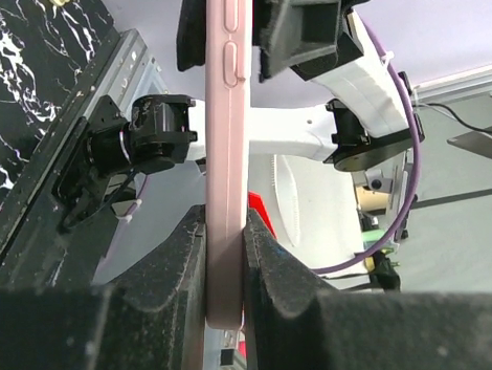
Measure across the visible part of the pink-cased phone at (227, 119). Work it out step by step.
Physical span ≈ 1.1 cm
Opposite edges: (206, 119), (245, 119)
Apparent span = 245 − 206 = 39 px
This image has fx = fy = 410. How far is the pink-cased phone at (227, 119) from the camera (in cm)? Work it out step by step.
Distance = focal length × physical span / apparent span = 410 × 1.1 / 39 = 11.6 cm
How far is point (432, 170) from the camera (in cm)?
302.5
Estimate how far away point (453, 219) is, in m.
2.75
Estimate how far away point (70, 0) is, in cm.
58.6
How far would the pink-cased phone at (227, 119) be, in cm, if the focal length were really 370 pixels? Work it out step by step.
Distance = focal length × physical span / apparent span = 370 × 1.1 / 39 = 10.4 cm
